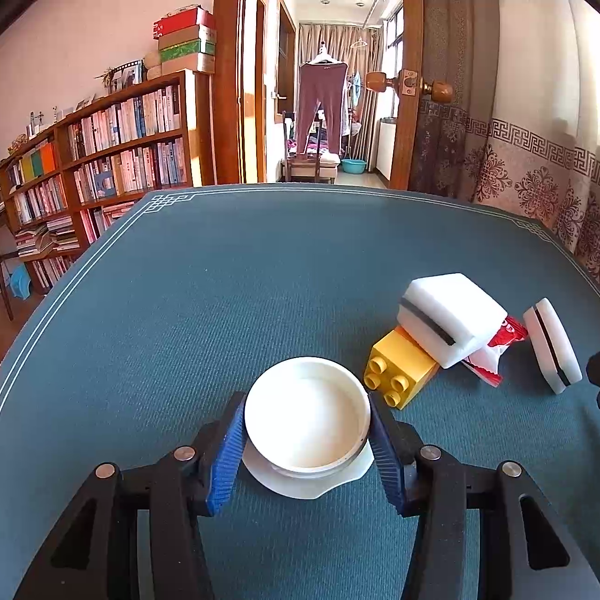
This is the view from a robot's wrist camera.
need width of the round white container
(in inches)
approximately 1.9 inches
Which has the lower depth value, the green table mat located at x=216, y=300 or the yellow toy brick?
the yellow toy brick
